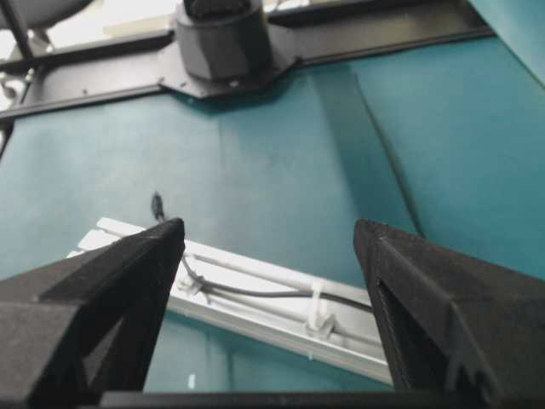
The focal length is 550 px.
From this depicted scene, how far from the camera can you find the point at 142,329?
13.6 centimetres

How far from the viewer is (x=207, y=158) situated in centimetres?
65.5

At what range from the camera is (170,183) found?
0.63 m

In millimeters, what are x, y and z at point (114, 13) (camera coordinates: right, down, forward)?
(-319, -412, 1140)

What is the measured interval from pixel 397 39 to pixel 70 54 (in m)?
0.51

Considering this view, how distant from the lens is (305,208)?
1.880 ft

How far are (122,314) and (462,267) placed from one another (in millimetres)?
74

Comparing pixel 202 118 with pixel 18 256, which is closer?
pixel 18 256

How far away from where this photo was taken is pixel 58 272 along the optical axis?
0.359ft

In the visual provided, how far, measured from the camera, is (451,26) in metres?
0.81

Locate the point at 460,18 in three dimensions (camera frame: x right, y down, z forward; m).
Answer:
(0.284, -0.290, 0.824)

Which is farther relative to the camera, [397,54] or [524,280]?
[397,54]

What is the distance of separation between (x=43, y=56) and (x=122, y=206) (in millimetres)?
417

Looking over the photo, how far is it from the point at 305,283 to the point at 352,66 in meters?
0.40

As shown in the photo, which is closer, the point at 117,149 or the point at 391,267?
the point at 391,267

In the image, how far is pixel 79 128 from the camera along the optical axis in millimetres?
737

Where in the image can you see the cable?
(255, 293)

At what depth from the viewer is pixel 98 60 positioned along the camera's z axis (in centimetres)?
87.8
